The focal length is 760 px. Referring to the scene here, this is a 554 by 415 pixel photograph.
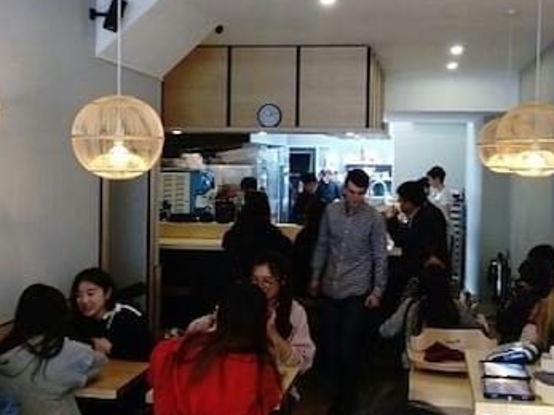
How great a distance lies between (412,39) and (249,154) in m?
2.31

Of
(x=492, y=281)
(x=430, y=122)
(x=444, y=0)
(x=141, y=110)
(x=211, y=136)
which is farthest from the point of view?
(x=430, y=122)

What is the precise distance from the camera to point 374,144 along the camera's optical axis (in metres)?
12.2

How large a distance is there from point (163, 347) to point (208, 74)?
138 inches

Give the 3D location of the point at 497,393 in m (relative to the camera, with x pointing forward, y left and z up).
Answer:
(2.40, -0.70, -0.59)

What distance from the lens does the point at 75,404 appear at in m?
2.83

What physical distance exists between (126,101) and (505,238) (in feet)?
23.4

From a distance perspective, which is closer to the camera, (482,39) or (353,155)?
(482,39)

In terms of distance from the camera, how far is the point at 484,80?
779 centimetres

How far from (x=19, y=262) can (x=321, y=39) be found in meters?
2.76

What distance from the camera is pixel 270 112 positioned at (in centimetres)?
558

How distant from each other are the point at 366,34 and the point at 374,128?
0.75 m

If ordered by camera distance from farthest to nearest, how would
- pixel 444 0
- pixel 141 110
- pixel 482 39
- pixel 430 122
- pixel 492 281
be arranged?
pixel 430 122, pixel 492 281, pixel 482 39, pixel 444 0, pixel 141 110

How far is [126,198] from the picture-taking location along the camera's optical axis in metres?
5.10

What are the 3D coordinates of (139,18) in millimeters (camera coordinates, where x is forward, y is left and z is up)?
(4060, 730, 1009)

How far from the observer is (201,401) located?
2.40m

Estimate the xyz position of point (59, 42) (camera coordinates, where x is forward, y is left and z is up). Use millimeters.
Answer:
(3753, 1063, 811)

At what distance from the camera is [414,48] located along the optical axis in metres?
5.79

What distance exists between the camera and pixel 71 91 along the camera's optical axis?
3875 mm

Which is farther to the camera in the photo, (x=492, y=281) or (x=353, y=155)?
(x=353, y=155)

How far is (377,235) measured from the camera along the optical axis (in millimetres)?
4526

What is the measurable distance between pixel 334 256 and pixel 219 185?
2.31 metres

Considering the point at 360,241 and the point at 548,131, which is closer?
the point at 548,131
